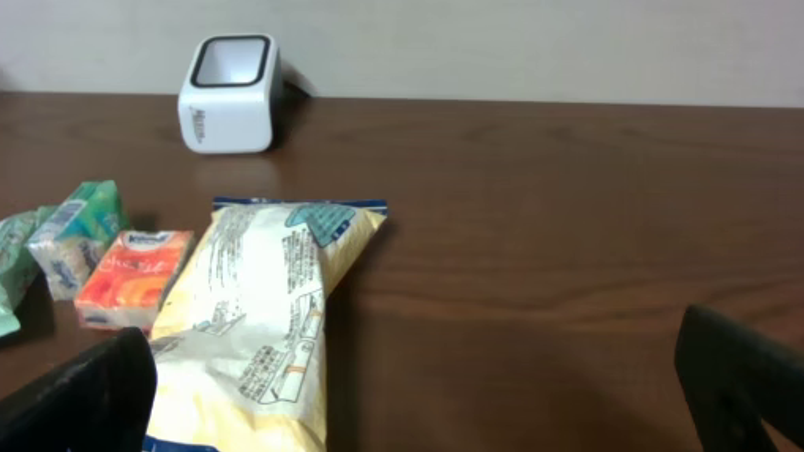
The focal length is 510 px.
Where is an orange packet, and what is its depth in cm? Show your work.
Pixel: (142, 261)
Edges: (105, 327), (154, 233)
Size in the image = sqrt((154 - 105)^2 + (327 - 233)^2) = 106 px
Physical size: about 6.9 cm
Depth = focal length * physical size / size in the image = 510 * 6.9 / 106 = 33.2 cm
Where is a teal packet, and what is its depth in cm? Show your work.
Pixel: (68, 244)
Edges: (46, 274), (119, 195)
Size in the image = sqrt((119 - 46)^2 + (274 - 195)^2) = 108 px
Physical size: about 7.0 cm
Depth = focal length * physical size / size in the image = 510 * 7.0 / 108 = 33.1 cm
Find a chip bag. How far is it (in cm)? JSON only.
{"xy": [237, 331], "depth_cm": 26.4}
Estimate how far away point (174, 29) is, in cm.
60.4
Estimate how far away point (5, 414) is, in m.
0.06
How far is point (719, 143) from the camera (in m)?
0.51
